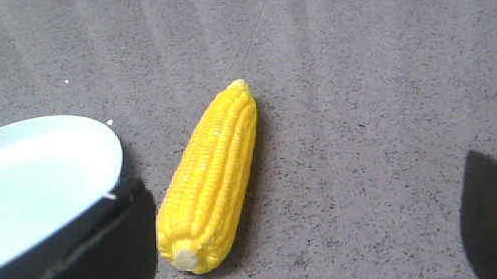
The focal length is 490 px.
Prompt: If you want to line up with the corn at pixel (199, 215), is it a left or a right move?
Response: Left.

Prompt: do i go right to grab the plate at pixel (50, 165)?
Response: No.

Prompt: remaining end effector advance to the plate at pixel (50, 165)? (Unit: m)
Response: 0.26 m.

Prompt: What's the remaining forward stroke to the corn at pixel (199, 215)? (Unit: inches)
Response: 6 in.

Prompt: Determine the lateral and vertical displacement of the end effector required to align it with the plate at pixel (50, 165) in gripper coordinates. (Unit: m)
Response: Left: 0.21 m / down: 0.14 m.

